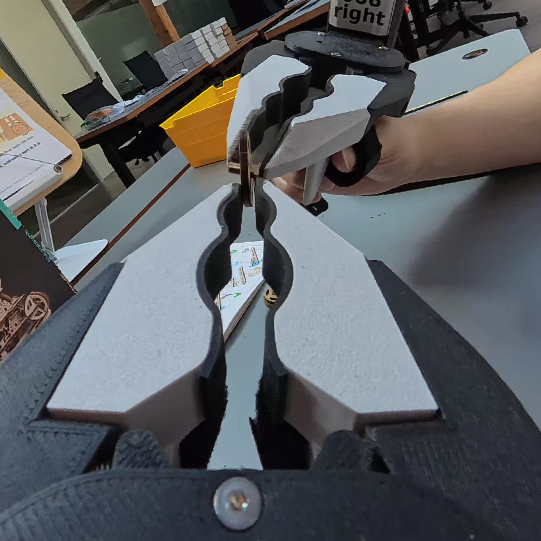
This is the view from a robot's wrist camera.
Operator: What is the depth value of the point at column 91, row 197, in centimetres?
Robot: Roughly 446.6cm
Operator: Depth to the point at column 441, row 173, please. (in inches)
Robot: Roughly 12.9in
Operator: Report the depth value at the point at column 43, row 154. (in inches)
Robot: Roughly 21.7in
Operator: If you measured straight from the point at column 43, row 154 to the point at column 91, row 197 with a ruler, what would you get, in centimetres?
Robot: Roughly 434.1cm
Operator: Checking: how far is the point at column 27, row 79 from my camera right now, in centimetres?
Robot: Roughly 429.4cm
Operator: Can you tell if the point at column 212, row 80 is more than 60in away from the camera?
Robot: Yes
